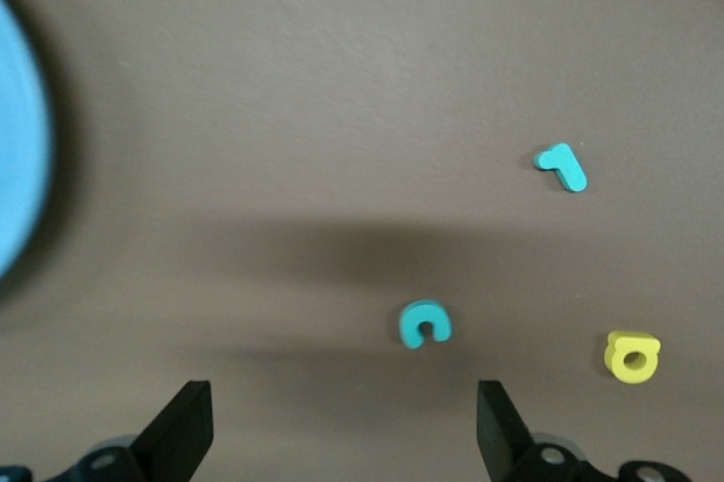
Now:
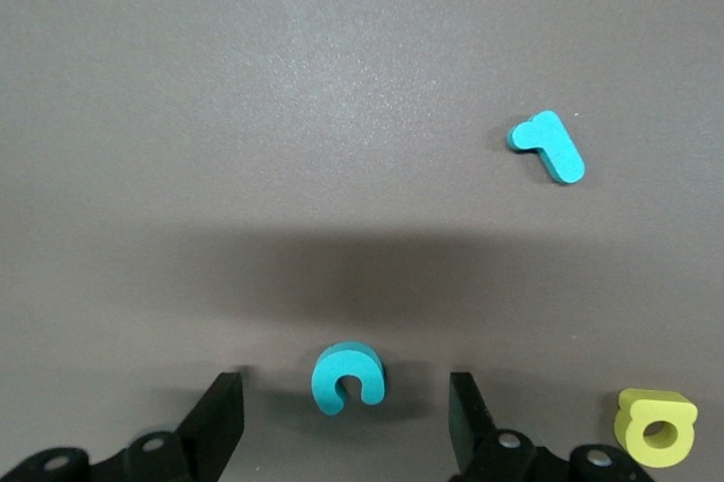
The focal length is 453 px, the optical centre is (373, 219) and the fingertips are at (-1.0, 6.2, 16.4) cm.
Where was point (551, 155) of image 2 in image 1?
[564, 173]
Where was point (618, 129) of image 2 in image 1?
[611, 154]
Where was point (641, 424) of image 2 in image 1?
[622, 354]
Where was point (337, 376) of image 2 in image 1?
[418, 323]
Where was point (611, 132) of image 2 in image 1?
[606, 156]
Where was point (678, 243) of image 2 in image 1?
[650, 231]
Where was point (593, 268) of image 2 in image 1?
[591, 248]
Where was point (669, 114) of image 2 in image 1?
[647, 143]
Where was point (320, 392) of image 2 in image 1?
[406, 334]
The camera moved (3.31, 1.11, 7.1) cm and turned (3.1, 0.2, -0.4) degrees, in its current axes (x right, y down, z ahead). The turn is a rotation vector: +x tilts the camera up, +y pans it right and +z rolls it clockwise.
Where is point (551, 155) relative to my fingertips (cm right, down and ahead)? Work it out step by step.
Match in image 1: (564, 173)
Lens distortion: small
With the camera's turn undone = (564, 173) rotated by (-3.1, -0.2, 0.4) degrees = (562, 199)
Shift in y = 199 - 155 = 44 px
Pixels from centre = 199 - 219 = -20 px
Depth = (focal length * move down - pixels from centre * move ahead) / shift = (453 * 1.11 - (-20) * 7.1) / 44 = (502.83 - (-142)) / 44 = 644.83 / 44 = 14.7 cm
Right of the camera = (x - centre x) * depth / focal length = (551 - 373) * 14.7 / 453 = 5.8 cm
Down from the camera = (y - centre y) * depth / focal length = (155 - 219) * 14.7 / 453 = -2.1 cm
From the fingertips = (right, down, depth) - fingertips = (5.8, -2.1, 14.7) - (-1.0, 6.2, 16.4) = (6.8, -8.3, -1.7) cm
If I closed now, would that point be between the fingertips? no
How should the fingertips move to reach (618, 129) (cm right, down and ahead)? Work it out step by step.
Match in image 1: (611, 154)
Lens distortion: small
With the camera's turn undone = (611, 154) rotated by (-3.1, -0.2, 0.4) degrees = (608, 181)
Shift in y = 181 - 129 = 52 px
Pixels from centre = 181 - 219 = -38 px
Depth = (focal length * move down - pixels from centre * move ahead) / shift = (453 * 1.11 - (-38) * 7.1) / 52 = (502.83 - (-269.8)) / 52 = 772.63 / 52 = 14.9 cm
Right of the camera = (x - centre x) * depth / focal length = (618 - 373) * 14.9 / 453 = 8.1 cm
Down from the camera = (y - centre y) * depth / focal length = (129 - 219) * 14.9 / 453 = -3.0 cm
From the fingertips = (right, down, depth) - fingertips = (8.1, -3.0, 14.9) - (-1.0, 6.2, 16.4) = (9.1, -9.2, -1.5) cm
If I closed now, would that point be between the fingertips? no
